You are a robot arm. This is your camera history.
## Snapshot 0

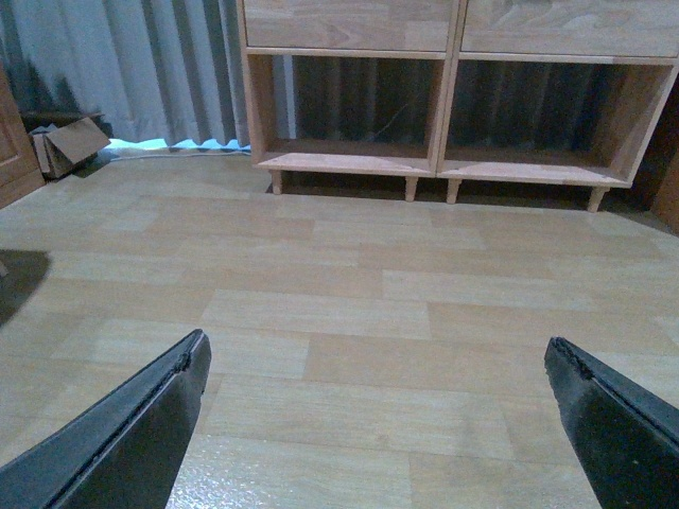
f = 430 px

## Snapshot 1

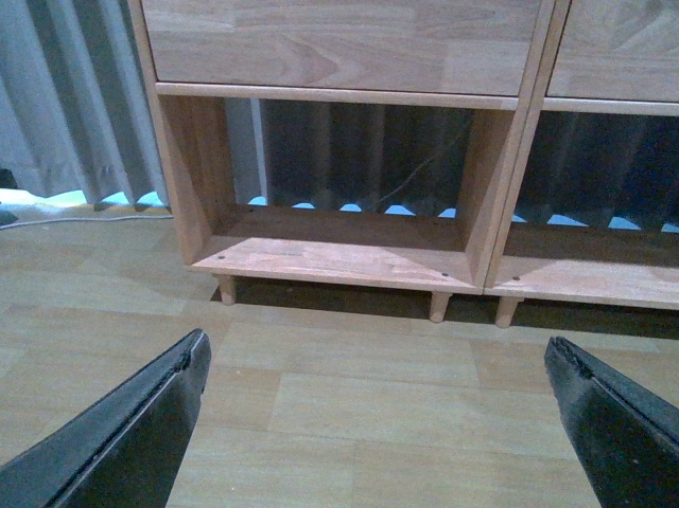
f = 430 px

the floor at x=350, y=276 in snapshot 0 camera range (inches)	40.7
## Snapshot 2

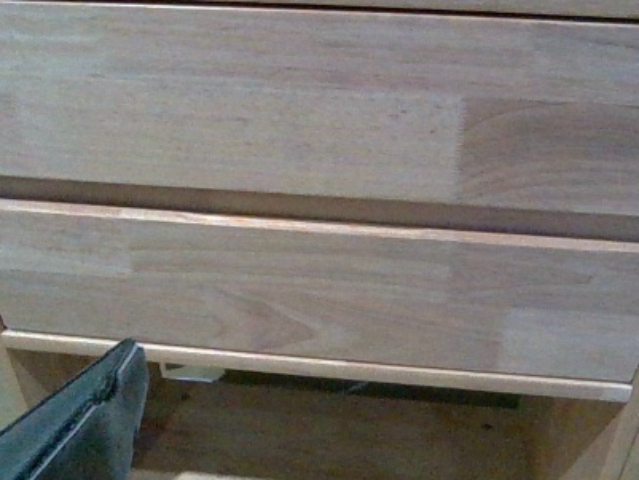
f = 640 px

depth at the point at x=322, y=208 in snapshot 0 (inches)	53.9
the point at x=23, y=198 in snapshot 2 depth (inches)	20.3
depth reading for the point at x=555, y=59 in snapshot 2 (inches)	15.0
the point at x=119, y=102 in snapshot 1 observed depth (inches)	40.3
